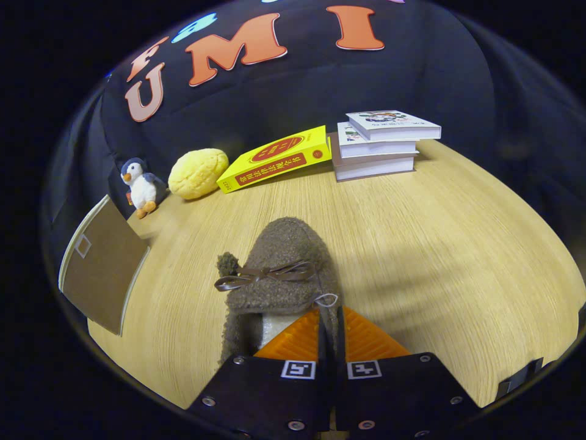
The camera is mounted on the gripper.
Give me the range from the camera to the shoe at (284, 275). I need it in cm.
Looks like 14.7 cm.
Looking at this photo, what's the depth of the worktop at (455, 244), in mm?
Around 172 mm.
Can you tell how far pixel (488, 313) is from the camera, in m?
Roughly 0.090 m from the viewpoint.
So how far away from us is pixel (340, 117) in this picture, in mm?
582 mm or so.
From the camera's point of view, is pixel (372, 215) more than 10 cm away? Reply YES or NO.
YES
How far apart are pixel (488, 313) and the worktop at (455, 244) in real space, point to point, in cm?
It comes to 10.6 cm.
